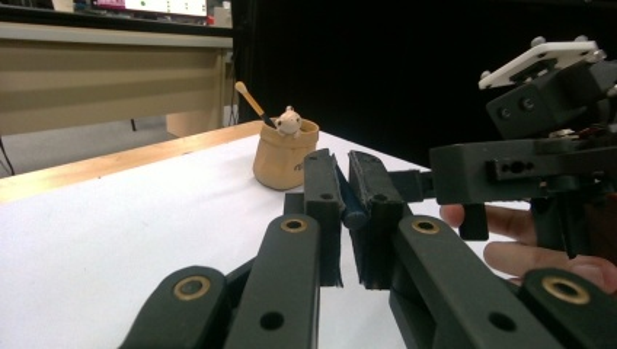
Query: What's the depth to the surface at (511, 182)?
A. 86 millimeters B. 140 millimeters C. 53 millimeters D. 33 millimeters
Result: B
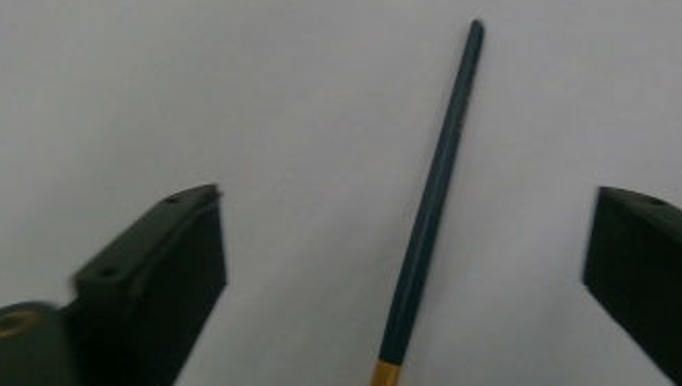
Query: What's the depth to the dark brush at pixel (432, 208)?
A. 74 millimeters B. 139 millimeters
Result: B
